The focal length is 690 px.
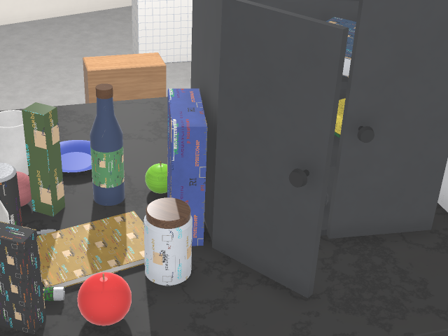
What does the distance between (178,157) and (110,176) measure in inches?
8.39

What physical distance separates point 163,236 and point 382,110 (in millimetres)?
411

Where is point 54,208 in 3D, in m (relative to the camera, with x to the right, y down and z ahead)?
(-0.311, 0.074, 1.274)

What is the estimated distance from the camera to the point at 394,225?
1265mm

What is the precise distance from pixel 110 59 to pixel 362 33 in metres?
1.665

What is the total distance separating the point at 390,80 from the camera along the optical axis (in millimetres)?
1112

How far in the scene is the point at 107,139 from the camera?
1249mm

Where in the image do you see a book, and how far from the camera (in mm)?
(91, 250), 1175 mm

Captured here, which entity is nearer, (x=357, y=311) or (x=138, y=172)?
(x=357, y=311)

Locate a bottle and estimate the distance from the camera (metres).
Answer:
(106, 150), 1.258 metres

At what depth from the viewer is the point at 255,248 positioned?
1.141m

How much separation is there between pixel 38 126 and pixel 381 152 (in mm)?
587

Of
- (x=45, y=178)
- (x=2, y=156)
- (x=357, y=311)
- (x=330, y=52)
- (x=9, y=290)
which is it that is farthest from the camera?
(x=2, y=156)

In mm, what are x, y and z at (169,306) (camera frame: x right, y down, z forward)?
(-85, 215, 1078)

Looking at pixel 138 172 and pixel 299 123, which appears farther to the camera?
pixel 138 172

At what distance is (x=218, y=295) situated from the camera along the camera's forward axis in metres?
1.106

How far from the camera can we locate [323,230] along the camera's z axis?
1256mm

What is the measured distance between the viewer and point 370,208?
1.234m

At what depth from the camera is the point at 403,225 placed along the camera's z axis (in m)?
1.269
